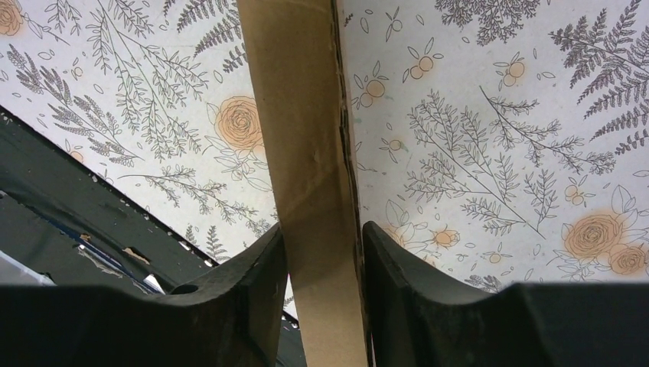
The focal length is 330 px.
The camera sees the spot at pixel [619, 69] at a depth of 22 centimetres.
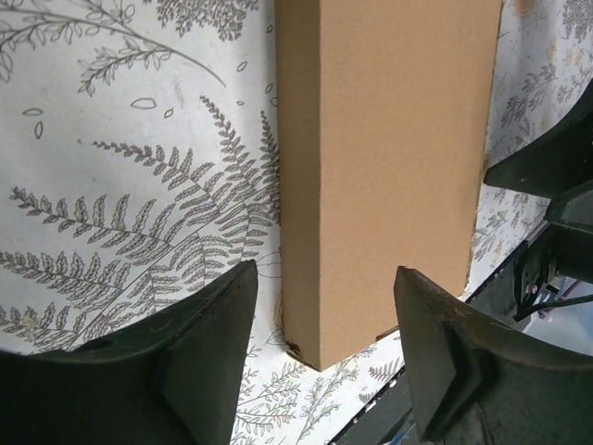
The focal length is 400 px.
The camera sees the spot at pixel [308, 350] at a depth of 20 centimetres.
